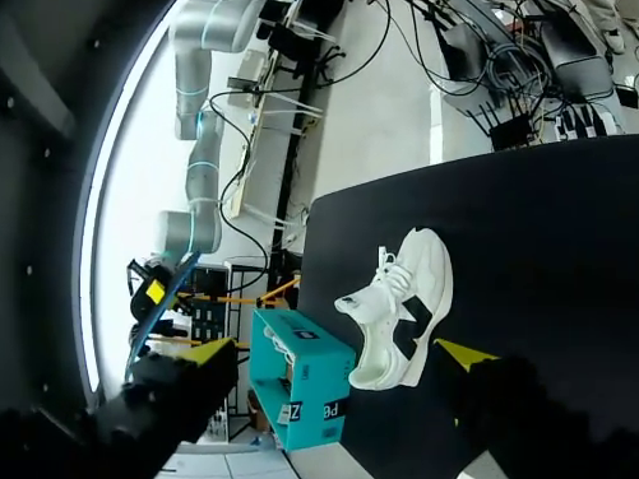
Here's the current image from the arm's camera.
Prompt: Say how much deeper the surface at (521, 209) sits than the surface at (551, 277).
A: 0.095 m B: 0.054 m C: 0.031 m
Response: B: 0.054 m

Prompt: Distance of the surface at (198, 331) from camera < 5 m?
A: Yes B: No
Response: A: Yes

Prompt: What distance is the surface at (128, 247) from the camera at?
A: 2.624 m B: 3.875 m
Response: A: 2.624 m

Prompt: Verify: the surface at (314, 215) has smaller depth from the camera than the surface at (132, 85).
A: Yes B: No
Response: A: Yes

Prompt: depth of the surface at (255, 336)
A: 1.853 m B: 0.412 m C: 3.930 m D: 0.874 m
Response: D: 0.874 m

